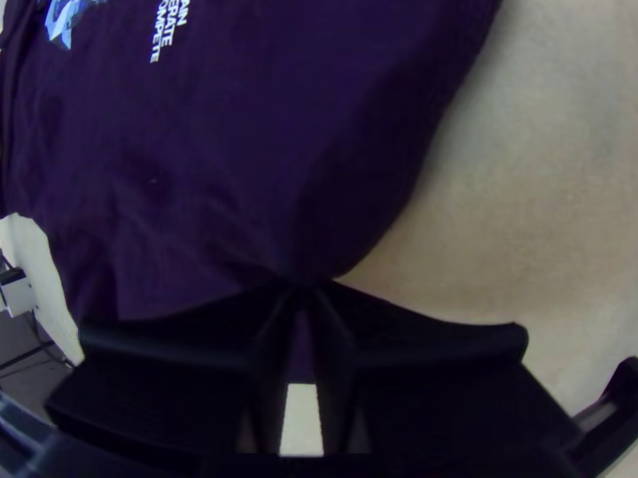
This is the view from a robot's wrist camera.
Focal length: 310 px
How far is pixel (361, 171) from me, looking through this camera? Roughly 92 mm.
Which of these two is further from the camera: pixel (306, 96), pixel (315, 422)? Pixel (315, 422).
I want to know how far pixel (87, 157) is from the camera. Roughly 145 mm.
